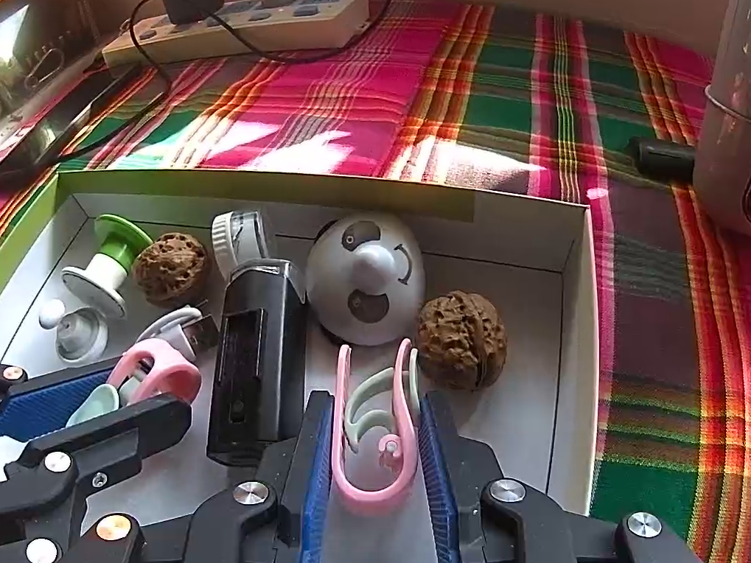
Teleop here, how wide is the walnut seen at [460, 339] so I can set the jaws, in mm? 26
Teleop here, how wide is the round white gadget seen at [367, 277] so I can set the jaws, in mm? 40
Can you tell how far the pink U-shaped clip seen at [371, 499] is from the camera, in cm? 10
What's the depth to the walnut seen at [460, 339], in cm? 13
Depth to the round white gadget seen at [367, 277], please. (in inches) 6
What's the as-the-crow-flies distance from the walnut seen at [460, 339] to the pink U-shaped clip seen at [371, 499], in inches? 2
